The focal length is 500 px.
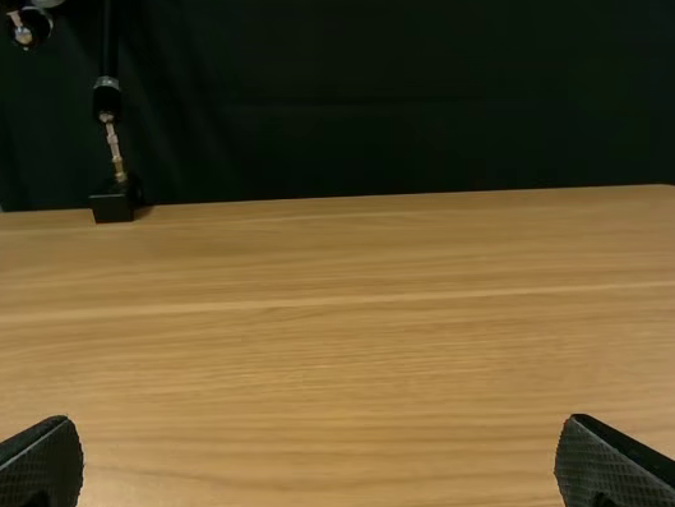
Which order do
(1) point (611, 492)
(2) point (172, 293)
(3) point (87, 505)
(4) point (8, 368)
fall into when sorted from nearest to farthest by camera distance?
(1) point (611, 492), (3) point (87, 505), (4) point (8, 368), (2) point (172, 293)

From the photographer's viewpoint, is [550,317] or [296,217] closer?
[550,317]

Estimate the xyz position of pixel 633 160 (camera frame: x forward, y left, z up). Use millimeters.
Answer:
(761, -444, 140)

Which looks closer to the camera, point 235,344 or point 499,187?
point 235,344

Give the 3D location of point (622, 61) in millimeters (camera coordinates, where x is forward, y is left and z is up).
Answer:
(695, -389, 262)

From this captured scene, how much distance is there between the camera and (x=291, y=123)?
27.52 inches

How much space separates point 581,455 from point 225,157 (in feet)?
2.24

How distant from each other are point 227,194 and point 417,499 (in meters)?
0.57

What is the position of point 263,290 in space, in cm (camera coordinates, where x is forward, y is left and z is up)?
(44.1, 6.6, -3.3)

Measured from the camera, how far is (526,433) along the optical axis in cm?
29.9

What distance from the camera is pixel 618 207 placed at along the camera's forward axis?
589 millimetres

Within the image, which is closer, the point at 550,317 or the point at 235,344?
the point at 235,344

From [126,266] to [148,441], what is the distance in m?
0.23

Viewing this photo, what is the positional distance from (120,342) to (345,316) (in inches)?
7.03

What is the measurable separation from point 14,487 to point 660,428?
13.47 inches

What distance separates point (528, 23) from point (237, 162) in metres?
0.43

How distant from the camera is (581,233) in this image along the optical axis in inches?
20.88

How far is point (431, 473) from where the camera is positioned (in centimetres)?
27.5

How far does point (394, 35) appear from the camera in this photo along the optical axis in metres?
0.66

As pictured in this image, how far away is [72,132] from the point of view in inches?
26.23

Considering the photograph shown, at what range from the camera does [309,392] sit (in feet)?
1.08

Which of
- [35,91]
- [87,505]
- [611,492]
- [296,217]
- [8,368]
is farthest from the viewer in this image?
[35,91]

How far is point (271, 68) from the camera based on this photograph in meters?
0.67
